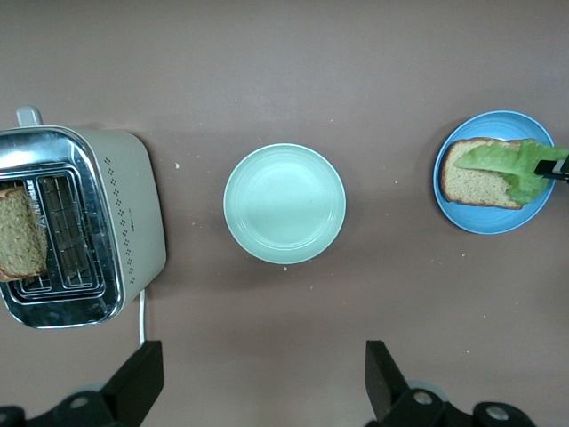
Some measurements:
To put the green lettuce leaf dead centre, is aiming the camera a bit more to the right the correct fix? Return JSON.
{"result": "yes"}
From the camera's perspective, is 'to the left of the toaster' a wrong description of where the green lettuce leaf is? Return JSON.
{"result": "yes"}
